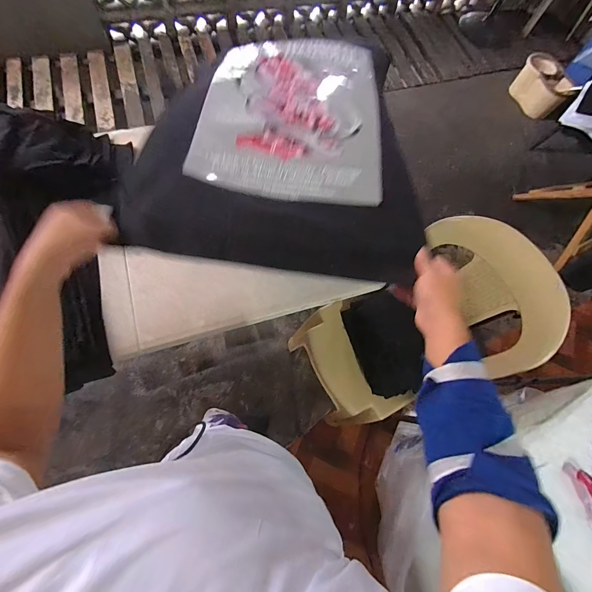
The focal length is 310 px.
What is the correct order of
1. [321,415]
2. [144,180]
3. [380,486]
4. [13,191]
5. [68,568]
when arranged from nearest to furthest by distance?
[68,568] → [144,180] → [13,191] → [380,486] → [321,415]

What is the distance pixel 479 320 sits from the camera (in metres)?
0.928

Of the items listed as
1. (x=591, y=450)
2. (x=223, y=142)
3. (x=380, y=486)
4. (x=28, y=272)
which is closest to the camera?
(x=28, y=272)

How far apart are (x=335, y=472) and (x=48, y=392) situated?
1330 millimetres

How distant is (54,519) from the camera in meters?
0.196

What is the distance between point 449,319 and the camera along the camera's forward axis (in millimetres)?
432

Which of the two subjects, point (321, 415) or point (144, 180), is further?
point (321, 415)

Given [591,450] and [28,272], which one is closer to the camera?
[28,272]

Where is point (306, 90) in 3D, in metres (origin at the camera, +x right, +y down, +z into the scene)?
(0.022, -0.432, 0.636)

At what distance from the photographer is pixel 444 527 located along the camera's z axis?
0.314m

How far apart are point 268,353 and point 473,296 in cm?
91.5

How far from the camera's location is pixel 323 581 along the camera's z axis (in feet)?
0.810

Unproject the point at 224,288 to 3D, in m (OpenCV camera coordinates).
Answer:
(-0.171, -0.020, 0.728)

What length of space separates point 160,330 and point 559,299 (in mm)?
945

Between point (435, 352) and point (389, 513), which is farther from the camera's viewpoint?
point (389, 513)

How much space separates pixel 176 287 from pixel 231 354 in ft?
2.735

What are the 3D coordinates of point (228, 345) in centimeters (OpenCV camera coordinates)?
(-33.2, 24.0, 150.1)

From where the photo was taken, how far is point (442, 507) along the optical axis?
0.326 meters

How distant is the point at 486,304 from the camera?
0.898 meters

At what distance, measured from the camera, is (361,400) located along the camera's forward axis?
100.8 centimetres

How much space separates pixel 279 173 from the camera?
0.550 meters

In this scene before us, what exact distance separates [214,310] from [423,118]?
6.866 feet

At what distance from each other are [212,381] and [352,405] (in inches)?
27.99
